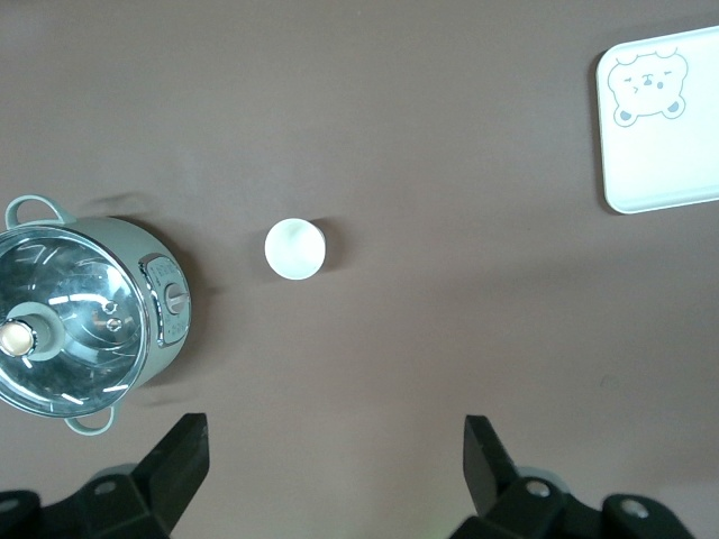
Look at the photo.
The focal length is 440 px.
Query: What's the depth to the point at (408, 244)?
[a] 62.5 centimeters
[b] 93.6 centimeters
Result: [a]
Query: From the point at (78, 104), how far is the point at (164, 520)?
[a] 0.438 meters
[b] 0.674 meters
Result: [b]
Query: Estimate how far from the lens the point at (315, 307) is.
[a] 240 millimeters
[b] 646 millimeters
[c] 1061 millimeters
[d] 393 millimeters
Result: [b]
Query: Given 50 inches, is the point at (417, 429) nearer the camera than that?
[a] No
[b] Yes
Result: [b]
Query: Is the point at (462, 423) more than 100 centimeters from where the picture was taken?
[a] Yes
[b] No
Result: [b]
